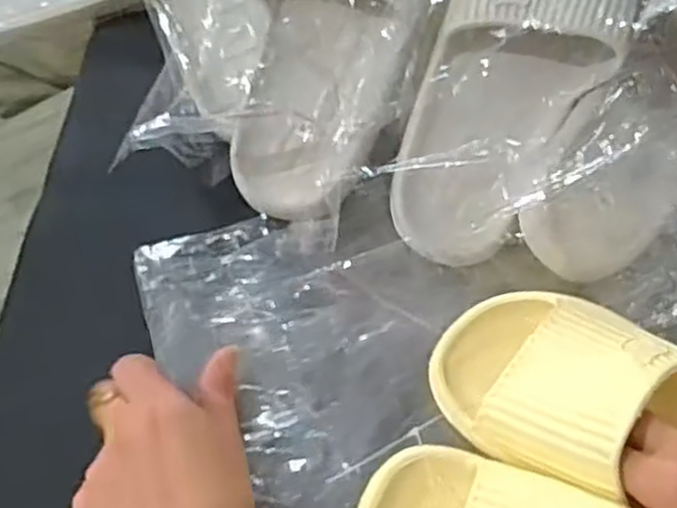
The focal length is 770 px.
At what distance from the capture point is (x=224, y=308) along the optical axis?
1.597 ft

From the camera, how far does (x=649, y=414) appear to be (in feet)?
1.189

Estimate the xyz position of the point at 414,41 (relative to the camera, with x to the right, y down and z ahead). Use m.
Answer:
(0.050, -0.140, 0.490)

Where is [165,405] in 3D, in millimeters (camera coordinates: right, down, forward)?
(-80, 71, 409)

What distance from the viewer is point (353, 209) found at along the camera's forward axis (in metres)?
0.520

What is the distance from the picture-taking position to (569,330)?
0.404 meters

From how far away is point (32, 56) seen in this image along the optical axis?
115.2 cm

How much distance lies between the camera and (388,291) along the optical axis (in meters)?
0.480

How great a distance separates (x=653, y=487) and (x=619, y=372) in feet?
0.186

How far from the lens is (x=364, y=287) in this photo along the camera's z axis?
1.588ft

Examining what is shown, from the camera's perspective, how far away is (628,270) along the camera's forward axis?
0.443m

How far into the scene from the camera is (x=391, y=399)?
44.8 cm

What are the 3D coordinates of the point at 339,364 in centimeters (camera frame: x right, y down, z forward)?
(0.4, 6.2, 46.6)
